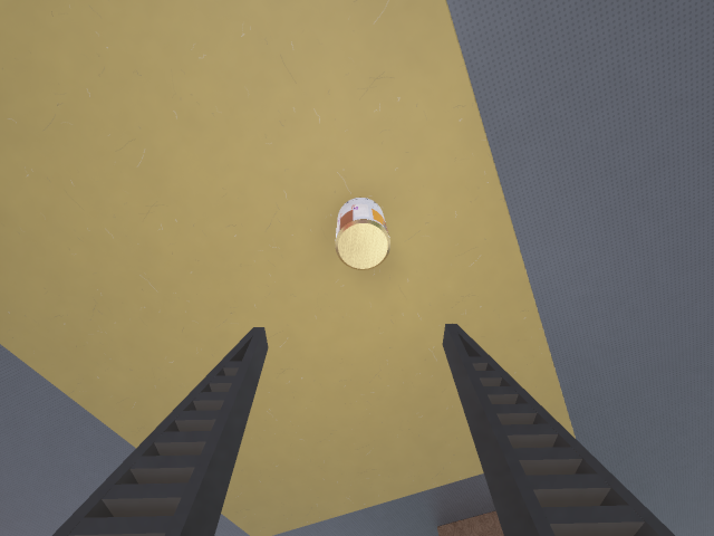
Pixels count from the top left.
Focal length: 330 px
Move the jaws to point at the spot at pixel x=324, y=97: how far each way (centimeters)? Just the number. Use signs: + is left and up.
(3.8, 8.3)

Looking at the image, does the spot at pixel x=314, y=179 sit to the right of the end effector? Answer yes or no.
no

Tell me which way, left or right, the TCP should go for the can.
right

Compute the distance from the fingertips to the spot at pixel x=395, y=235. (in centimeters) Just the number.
41.8

